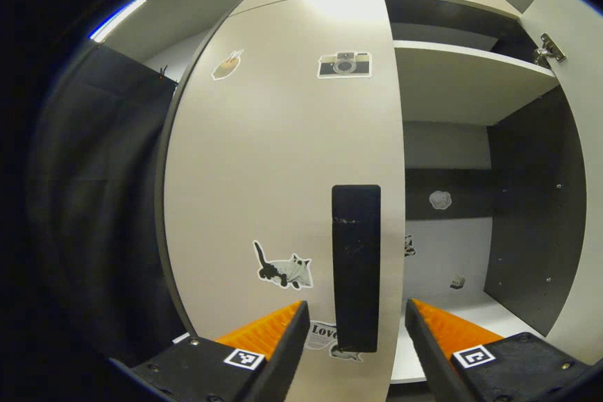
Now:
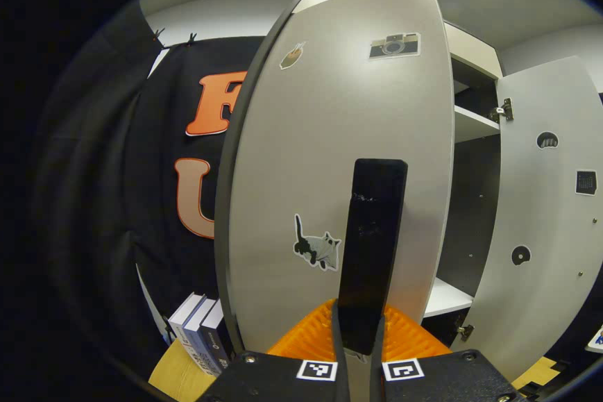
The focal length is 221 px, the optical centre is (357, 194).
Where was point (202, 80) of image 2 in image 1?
hidden
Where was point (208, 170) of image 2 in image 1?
hidden
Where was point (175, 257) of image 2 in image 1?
hidden
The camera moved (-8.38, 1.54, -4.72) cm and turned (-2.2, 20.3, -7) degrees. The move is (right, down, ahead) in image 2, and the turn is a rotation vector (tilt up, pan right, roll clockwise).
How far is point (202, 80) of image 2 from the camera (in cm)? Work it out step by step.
In image 1: hidden, so can't triangulate
Estimated depth ≈ 41.0 cm
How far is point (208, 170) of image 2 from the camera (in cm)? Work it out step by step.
In image 1: hidden, so can't triangulate
Estimated depth ≈ 43.9 cm
